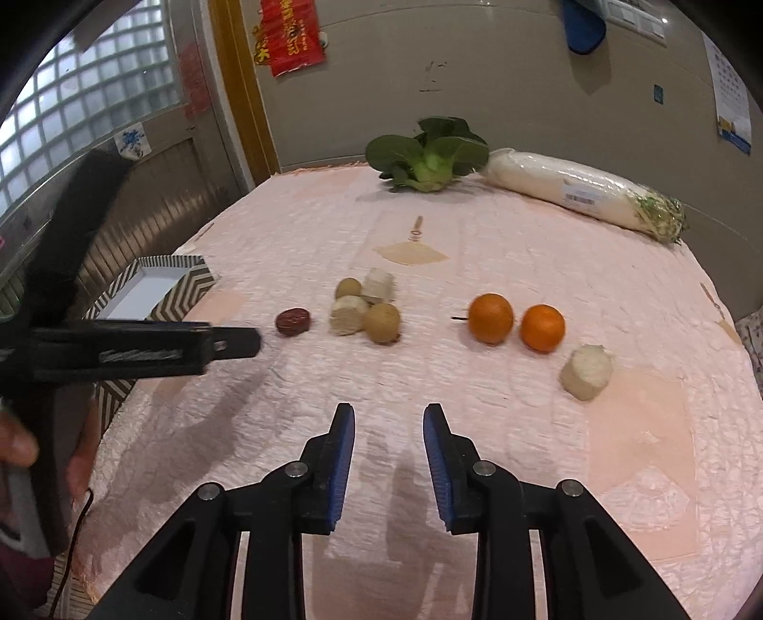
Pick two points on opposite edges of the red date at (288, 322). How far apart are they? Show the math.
Physical size ≈ 2.9 cm
Edge pixels: (275, 326), (311, 318)
Apparent size = √((311 − 275)² + (326 − 318)²) = 37 px
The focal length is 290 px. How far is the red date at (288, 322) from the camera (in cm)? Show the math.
Distance = focal length × physical size / apparent size = 290 × 2.9 / 37 = 22.7 cm
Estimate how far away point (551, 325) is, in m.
0.17
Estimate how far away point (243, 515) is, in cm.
6.2
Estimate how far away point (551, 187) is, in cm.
30.7
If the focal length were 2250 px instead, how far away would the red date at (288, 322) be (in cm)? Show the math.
Distance = focal length × physical size / apparent size = 2250 × 2.9 / 37 = 176.4 cm
